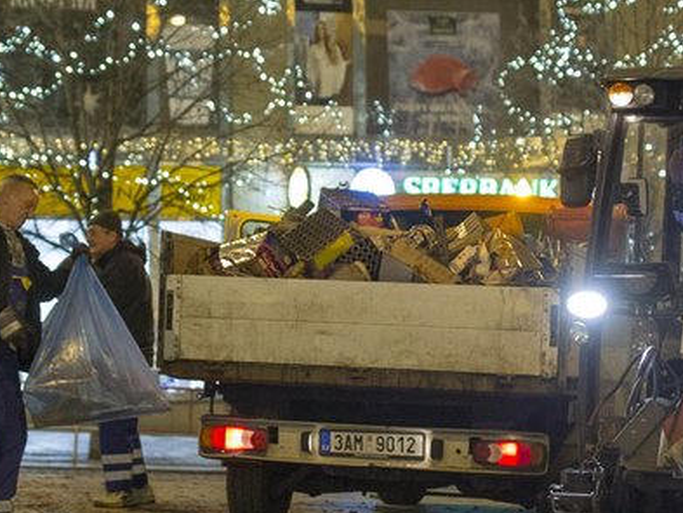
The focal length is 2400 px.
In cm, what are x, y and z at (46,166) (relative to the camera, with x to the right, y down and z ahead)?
(-339, -104, 2751)

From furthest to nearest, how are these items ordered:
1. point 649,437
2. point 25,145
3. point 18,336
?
point 25,145 → point 18,336 → point 649,437

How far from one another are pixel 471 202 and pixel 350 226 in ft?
5.58

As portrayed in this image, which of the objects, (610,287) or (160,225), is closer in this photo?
(610,287)

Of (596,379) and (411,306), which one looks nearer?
(596,379)

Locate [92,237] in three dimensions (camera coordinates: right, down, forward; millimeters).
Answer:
(-1670, -129, 16117)

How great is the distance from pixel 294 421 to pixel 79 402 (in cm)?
126

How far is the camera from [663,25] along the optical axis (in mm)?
31128

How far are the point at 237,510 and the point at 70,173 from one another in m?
12.9

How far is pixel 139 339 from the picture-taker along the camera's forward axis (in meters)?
16.2

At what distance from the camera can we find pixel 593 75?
30.7 meters

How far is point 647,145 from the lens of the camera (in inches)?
458

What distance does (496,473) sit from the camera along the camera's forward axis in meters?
13.5

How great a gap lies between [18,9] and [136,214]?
316 centimetres

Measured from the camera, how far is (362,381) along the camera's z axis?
13.6 meters

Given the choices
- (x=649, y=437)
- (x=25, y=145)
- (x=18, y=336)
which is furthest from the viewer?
(x=25, y=145)

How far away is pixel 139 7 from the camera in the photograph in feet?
90.0

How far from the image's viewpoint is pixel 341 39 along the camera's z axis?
3416cm

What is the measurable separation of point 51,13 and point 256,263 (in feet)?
45.6

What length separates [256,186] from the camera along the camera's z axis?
33.2 meters

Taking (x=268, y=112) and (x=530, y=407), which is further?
(x=268, y=112)

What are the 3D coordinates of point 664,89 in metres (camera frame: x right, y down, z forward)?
(1.56, -0.80, 11.51)

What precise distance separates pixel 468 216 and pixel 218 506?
3162 millimetres
